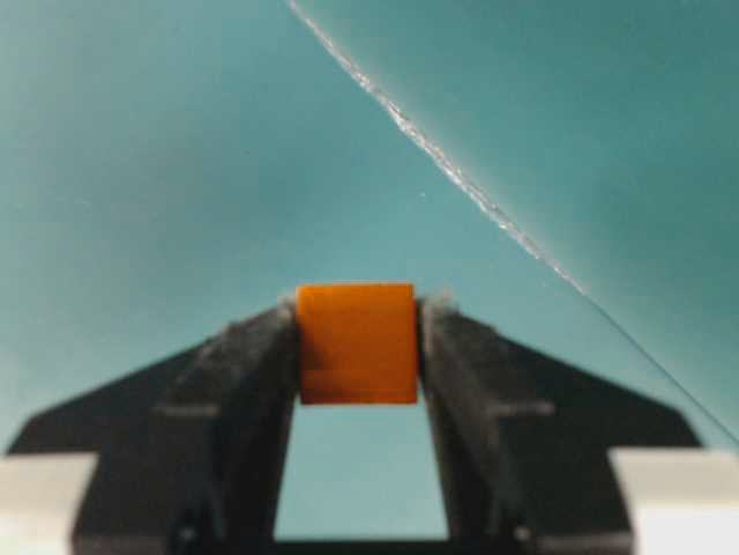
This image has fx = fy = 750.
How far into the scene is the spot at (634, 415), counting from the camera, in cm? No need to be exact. 9
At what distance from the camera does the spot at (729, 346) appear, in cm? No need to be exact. 29
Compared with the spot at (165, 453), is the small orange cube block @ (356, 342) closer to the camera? no
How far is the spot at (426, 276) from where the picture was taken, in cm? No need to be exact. 31
